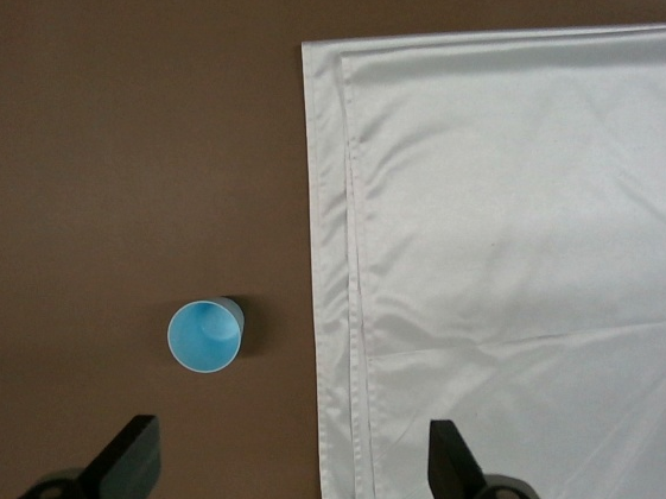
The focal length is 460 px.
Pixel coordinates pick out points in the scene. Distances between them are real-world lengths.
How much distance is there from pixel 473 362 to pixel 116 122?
1.689ft

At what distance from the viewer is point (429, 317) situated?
0.559 m

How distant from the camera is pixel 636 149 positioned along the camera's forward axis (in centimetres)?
55.0

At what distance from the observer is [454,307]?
1.833ft

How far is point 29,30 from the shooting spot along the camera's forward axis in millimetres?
529

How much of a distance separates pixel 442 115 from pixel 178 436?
1.658 feet

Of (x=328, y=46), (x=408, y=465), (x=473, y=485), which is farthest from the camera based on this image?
(x=408, y=465)

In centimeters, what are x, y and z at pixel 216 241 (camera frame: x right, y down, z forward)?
(-13.9, -0.9, 55.0)

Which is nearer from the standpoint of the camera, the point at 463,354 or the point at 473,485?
the point at 473,485

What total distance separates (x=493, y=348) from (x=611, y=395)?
0.164 m

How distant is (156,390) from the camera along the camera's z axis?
1.834 feet

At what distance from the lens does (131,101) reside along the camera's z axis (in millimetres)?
536

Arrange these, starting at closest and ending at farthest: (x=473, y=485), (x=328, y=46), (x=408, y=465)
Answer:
(x=473, y=485)
(x=328, y=46)
(x=408, y=465)

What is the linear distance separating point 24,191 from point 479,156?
54.1 centimetres

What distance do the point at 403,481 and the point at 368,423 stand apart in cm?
8.9

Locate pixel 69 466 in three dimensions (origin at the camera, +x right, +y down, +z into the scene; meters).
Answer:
(-0.334, 0.274, 0.561)

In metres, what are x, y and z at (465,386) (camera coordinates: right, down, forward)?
(0.165, 0.170, 0.566)

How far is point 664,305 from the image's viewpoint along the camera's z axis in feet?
1.852

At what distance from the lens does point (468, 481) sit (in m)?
0.113

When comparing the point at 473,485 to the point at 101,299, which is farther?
the point at 101,299

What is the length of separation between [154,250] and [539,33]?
516 mm

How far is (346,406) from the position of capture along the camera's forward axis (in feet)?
1.849

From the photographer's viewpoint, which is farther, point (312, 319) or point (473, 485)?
point (312, 319)
